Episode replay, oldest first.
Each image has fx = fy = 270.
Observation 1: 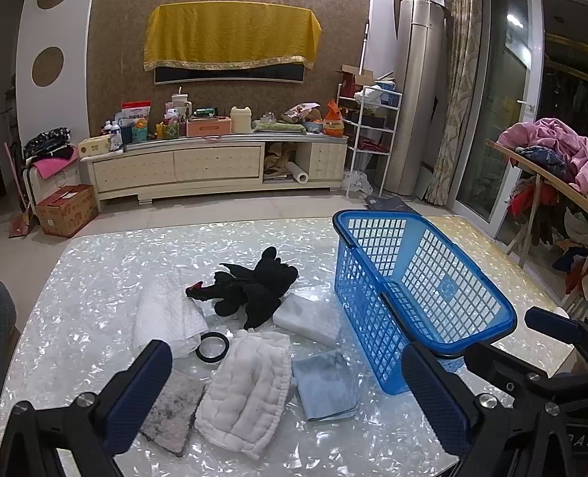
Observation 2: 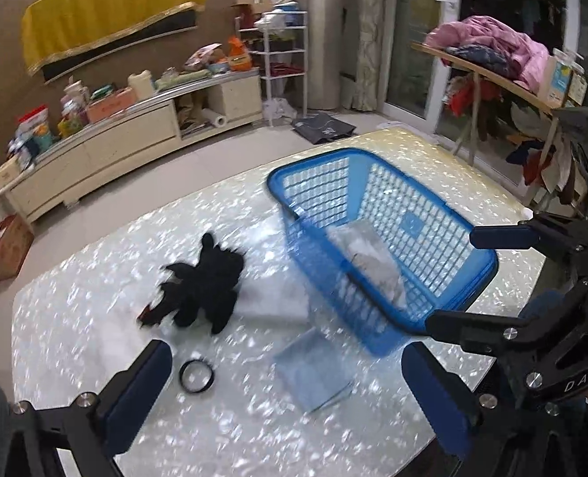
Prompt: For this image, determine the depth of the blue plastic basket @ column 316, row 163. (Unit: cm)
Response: 37.4 cm

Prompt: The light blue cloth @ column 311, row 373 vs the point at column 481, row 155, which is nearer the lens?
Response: the light blue cloth @ column 311, row 373

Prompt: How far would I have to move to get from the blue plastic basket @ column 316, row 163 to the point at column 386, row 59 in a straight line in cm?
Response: 208.7 cm

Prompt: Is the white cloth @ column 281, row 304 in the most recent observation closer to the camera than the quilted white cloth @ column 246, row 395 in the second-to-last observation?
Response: no

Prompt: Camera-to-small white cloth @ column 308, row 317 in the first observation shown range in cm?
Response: 37.6 cm

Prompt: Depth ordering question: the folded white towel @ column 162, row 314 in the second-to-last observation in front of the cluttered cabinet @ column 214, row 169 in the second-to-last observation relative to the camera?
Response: yes

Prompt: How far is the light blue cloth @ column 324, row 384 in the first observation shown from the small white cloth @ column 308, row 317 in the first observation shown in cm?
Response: 10.4 cm

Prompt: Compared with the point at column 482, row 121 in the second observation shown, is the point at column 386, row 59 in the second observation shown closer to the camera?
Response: no

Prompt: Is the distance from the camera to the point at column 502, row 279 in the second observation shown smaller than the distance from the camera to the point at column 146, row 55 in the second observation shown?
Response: yes

